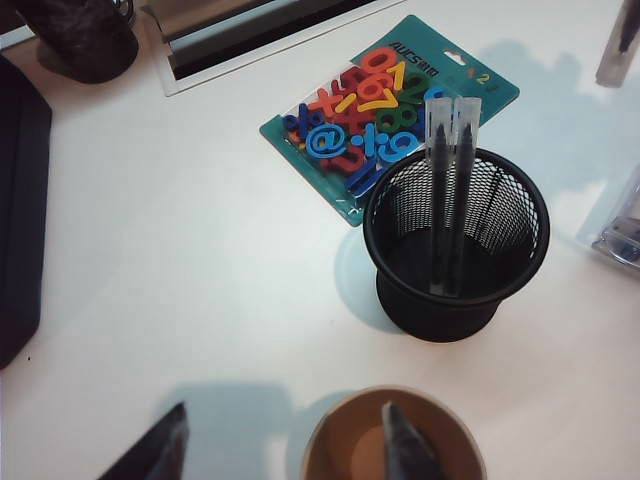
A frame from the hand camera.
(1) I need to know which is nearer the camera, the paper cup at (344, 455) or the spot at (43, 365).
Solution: paper cup at (344, 455)
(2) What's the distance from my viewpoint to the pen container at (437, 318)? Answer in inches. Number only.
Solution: 10.7
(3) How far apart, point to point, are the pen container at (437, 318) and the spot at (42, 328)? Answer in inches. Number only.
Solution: 11.5
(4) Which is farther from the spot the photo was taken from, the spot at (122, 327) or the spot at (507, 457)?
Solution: spot at (122, 327)
